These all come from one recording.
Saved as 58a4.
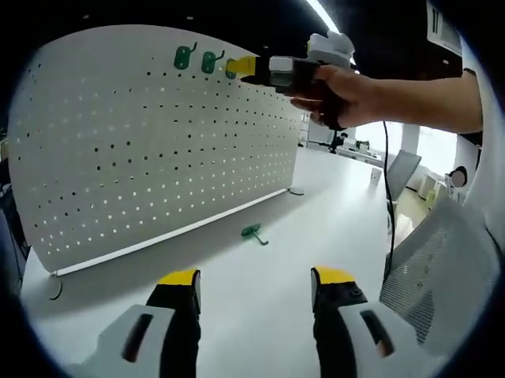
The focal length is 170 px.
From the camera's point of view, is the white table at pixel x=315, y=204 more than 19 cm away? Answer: Yes
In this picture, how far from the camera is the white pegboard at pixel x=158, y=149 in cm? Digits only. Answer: 22.0
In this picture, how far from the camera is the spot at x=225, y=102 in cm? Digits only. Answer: 27.8
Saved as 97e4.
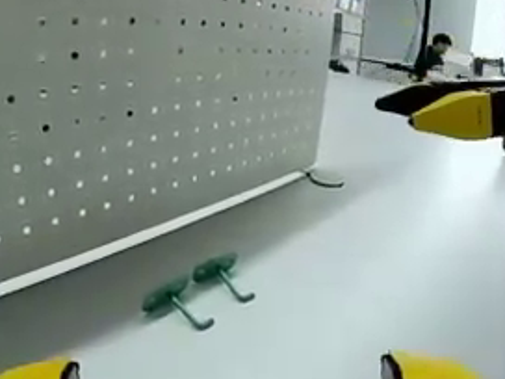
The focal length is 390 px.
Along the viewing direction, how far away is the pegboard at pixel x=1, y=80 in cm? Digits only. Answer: 21.8
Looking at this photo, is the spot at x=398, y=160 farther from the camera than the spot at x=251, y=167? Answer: Yes
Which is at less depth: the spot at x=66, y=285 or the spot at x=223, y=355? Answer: spot at x=223, y=355
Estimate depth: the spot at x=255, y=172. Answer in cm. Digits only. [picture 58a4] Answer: 40.9
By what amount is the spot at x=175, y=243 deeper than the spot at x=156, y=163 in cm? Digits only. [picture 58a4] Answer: 4.5
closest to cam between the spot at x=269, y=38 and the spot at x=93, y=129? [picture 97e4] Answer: spot at x=93, y=129
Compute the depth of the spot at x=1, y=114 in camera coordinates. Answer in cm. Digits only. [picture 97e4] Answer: 22.6
